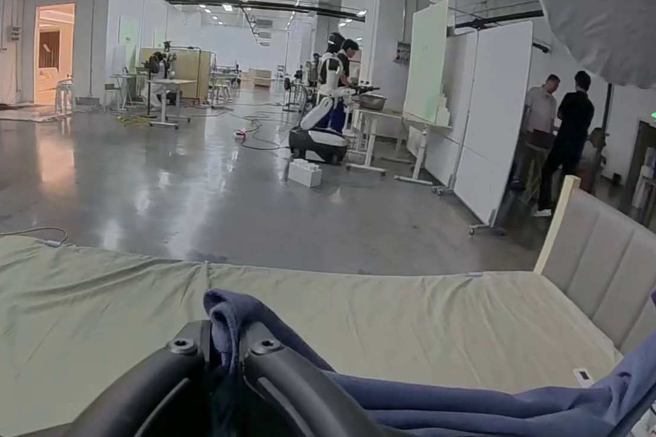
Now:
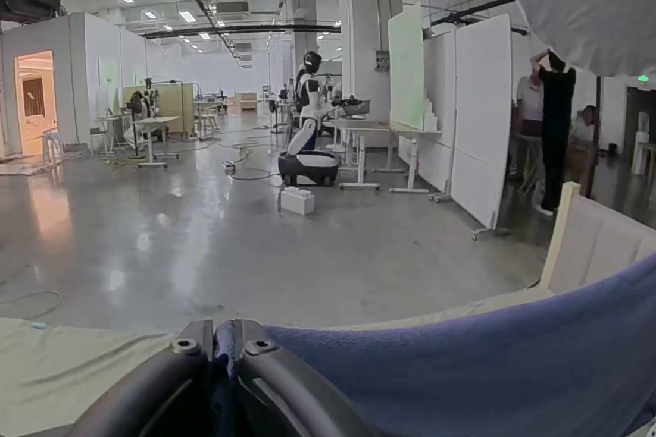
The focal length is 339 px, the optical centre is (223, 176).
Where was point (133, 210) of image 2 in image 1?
[139, 165]
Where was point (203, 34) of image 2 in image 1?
[226, 6]
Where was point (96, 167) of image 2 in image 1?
[106, 122]
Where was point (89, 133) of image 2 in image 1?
[103, 88]
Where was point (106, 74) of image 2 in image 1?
[126, 32]
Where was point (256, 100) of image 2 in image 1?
[270, 78]
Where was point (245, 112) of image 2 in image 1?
[258, 88]
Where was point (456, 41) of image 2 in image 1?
[477, 45]
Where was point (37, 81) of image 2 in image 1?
[55, 33]
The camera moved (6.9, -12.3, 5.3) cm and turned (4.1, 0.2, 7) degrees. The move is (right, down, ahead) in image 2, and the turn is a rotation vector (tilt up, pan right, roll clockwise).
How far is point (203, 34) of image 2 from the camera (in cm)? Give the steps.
In image 1: (226, 6)
Lens distortion: too large to triangulate
Depth by eye ~ 669.8 cm
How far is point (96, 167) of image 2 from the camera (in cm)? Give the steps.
In image 1: (106, 122)
Lens distortion: small
With the camera's turn undone = (106, 122) rotated by (-4.1, -0.2, -7) degrees = (101, 161)
Disparity in y = 161 - 167 = -6 px, too small to triangulate
Depth by eye ~ 534.8 cm
